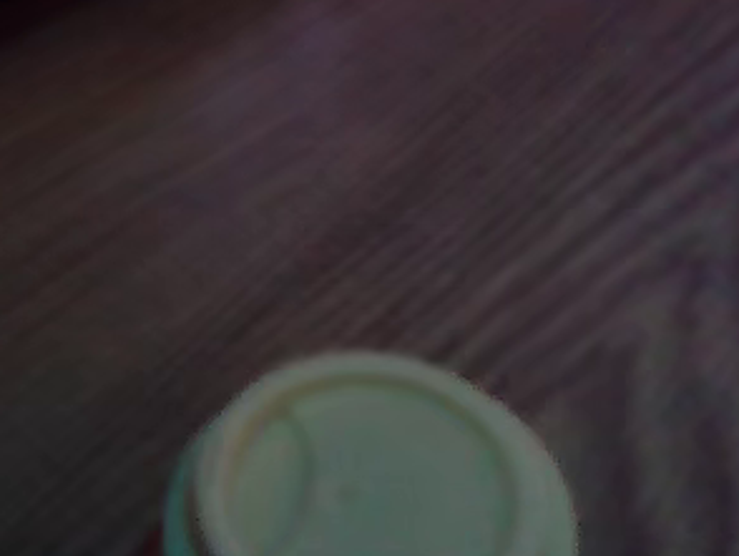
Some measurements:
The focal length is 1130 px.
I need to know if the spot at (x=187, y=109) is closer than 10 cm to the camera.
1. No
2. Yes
1. No
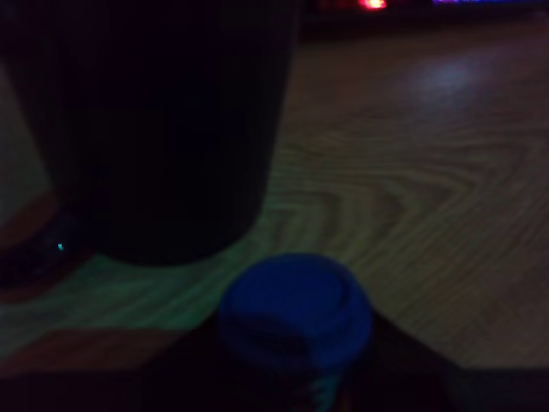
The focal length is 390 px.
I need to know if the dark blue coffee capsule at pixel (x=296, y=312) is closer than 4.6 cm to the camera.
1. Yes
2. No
2. No
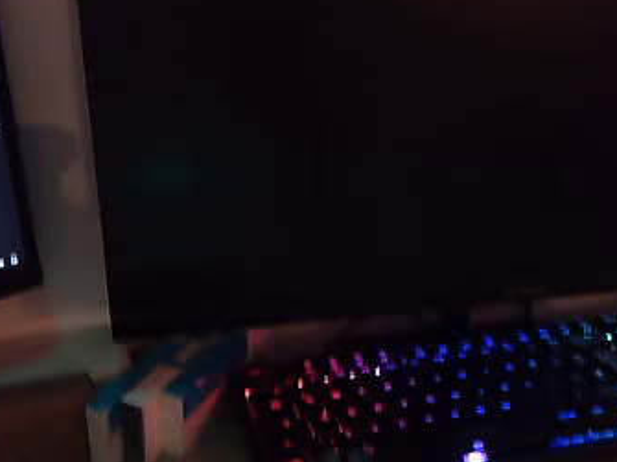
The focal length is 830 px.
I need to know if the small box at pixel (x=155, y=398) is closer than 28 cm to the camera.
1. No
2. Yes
1. No
